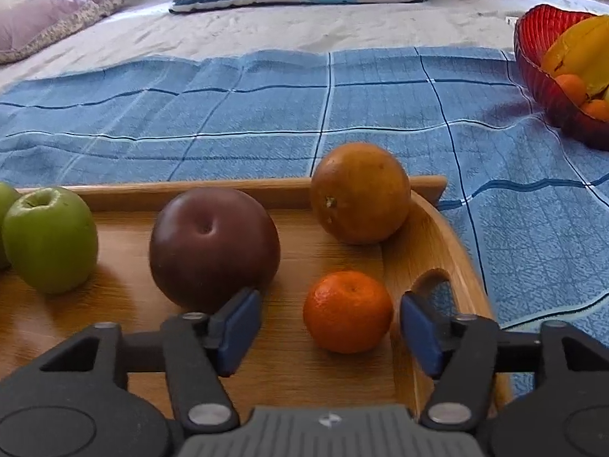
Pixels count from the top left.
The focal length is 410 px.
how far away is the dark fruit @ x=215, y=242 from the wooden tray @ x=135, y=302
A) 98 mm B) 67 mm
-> B
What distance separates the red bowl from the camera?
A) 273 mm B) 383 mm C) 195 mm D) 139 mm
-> B
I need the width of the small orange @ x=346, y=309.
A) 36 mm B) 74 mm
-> A
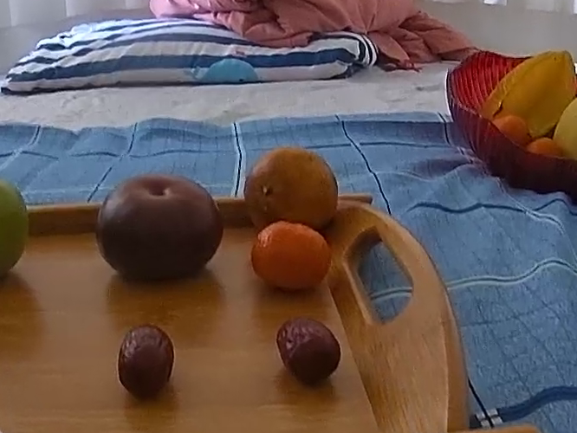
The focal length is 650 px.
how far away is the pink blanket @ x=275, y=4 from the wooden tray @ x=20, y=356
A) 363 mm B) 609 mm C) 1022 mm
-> C
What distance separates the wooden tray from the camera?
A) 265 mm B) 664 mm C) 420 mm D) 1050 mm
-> A
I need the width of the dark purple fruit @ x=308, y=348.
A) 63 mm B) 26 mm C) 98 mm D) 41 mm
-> B
